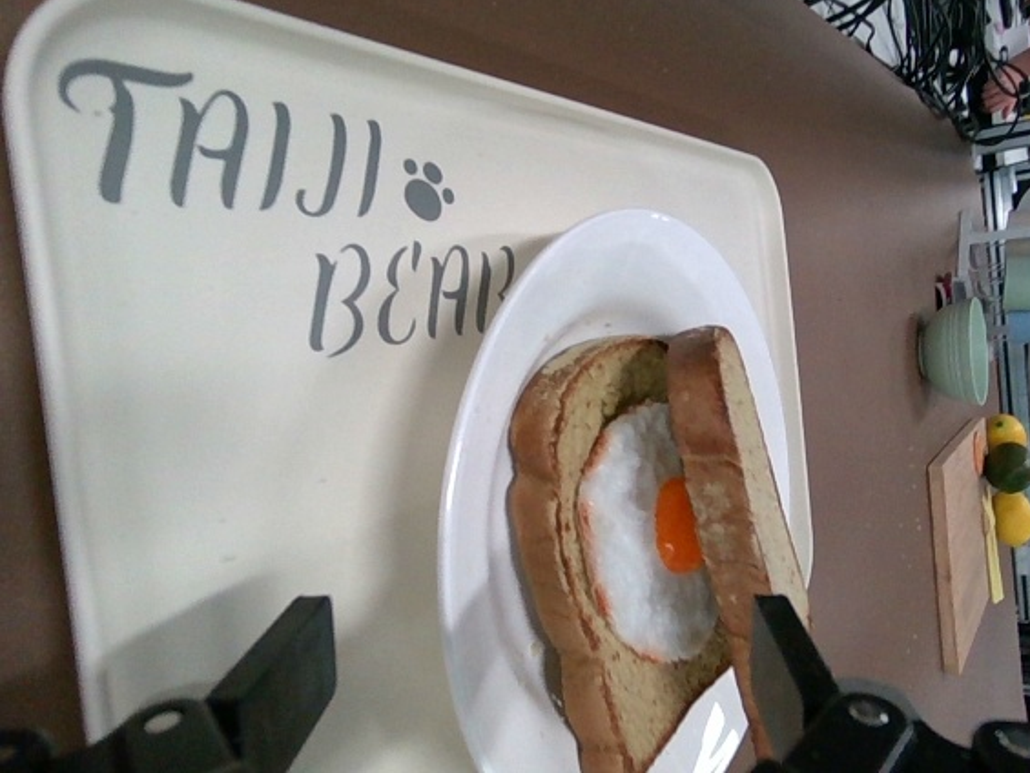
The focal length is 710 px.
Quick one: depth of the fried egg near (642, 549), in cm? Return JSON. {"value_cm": 23.8}
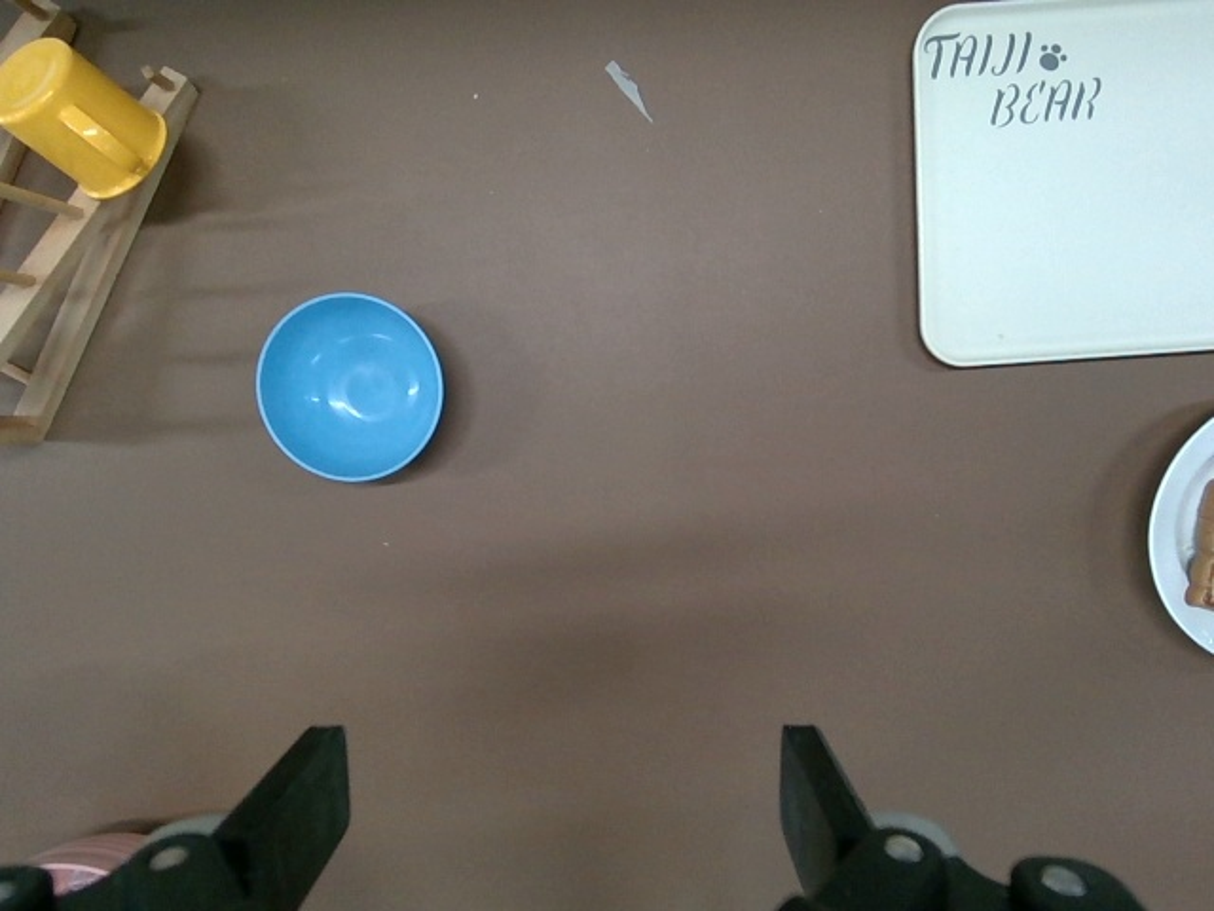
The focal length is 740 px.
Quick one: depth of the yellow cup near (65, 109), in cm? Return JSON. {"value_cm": 44.4}
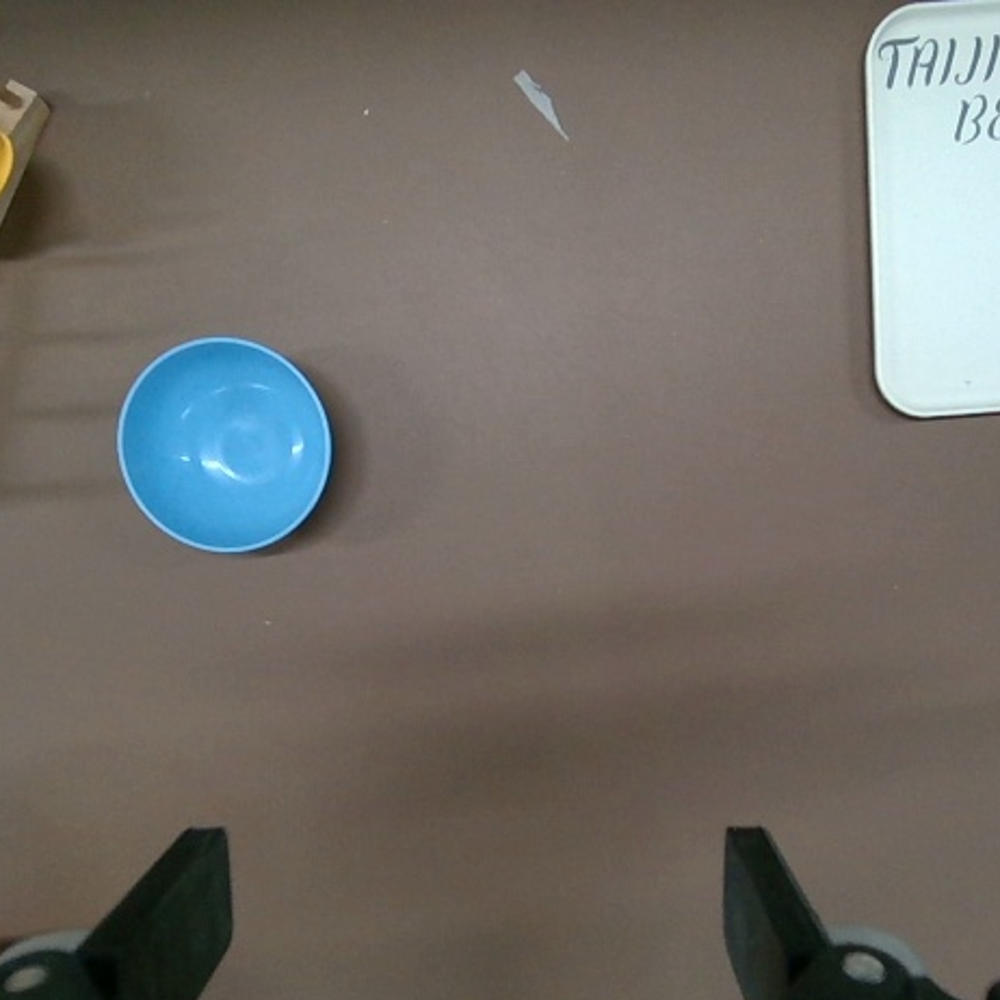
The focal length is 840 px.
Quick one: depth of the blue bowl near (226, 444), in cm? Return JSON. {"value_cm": 56.2}
